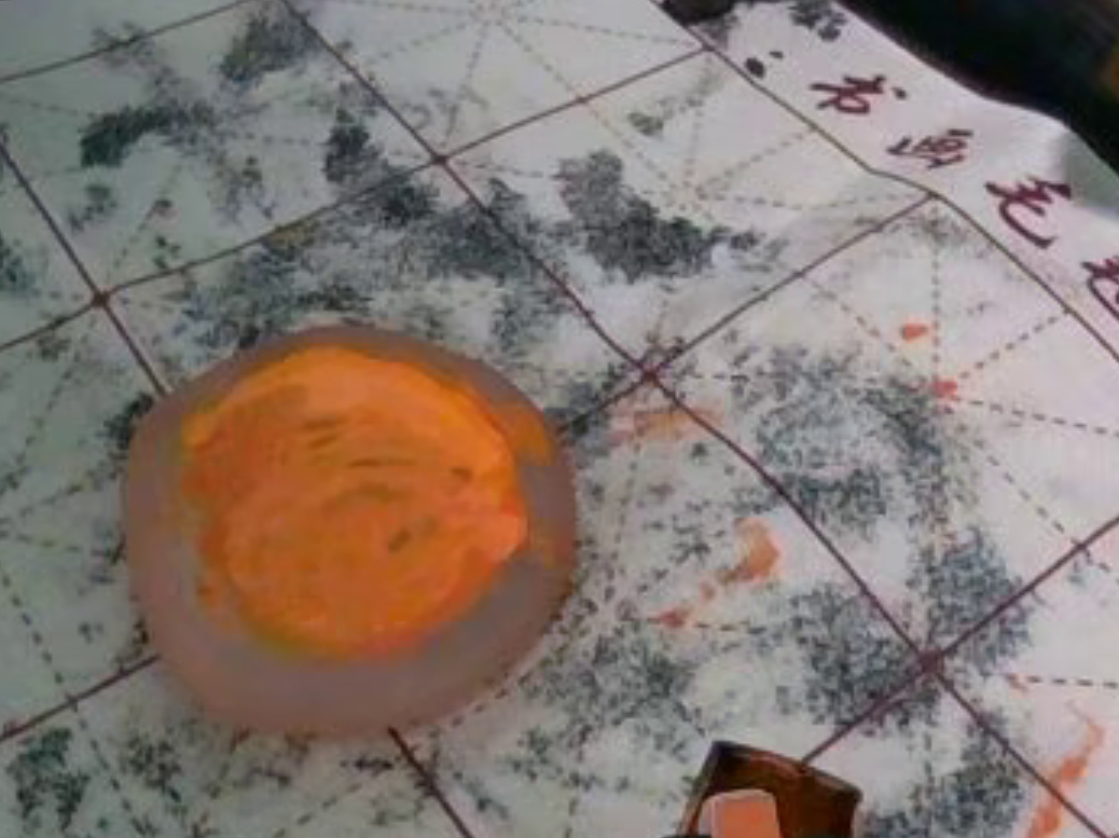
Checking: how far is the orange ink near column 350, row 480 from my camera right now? 10.8 inches.
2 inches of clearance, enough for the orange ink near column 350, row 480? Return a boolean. False
